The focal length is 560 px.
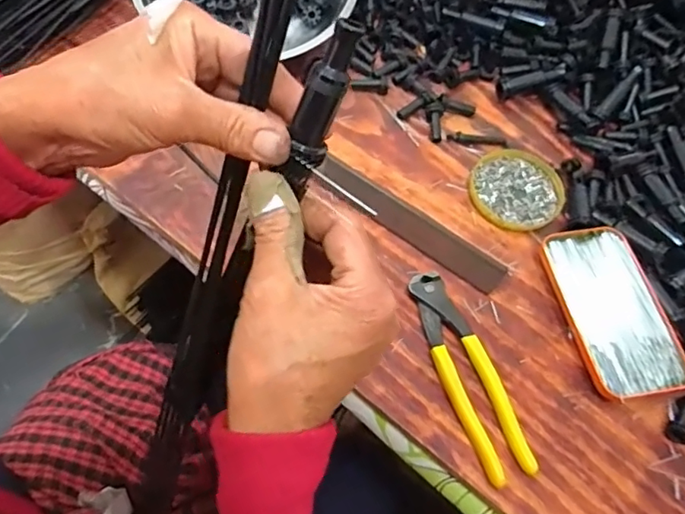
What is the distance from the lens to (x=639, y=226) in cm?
52.2

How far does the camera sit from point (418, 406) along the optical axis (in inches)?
16.95

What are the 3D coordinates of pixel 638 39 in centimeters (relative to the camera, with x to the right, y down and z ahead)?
(30.3, -22.4, 59.9)

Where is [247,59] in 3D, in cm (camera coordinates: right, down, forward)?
(-4.6, -9.5, 26.5)

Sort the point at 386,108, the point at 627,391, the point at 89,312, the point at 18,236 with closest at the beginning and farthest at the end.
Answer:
the point at 627,391
the point at 386,108
the point at 18,236
the point at 89,312

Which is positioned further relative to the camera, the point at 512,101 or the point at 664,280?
the point at 512,101

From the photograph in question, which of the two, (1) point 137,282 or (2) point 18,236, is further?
(1) point 137,282

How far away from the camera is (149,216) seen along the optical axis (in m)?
0.48

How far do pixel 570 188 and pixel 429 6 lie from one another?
26.5 cm

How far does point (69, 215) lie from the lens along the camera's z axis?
1041mm

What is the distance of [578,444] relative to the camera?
434 millimetres

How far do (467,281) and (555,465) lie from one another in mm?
156

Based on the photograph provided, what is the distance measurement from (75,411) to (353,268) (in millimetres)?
412

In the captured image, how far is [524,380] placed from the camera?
454 millimetres

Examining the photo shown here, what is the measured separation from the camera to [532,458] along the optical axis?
1.380 feet

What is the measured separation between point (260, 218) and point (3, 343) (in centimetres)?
115.4

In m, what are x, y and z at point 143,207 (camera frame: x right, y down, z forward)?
(-0.177, -0.044, 0.482)

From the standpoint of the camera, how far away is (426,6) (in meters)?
0.64

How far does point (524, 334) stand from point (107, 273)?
3.313ft

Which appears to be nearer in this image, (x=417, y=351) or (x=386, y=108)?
(x=417, y=351)

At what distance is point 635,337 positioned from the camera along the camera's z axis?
47.7 cm

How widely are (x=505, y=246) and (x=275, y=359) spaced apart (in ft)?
1.08

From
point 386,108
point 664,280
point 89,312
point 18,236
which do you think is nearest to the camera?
point 664,280
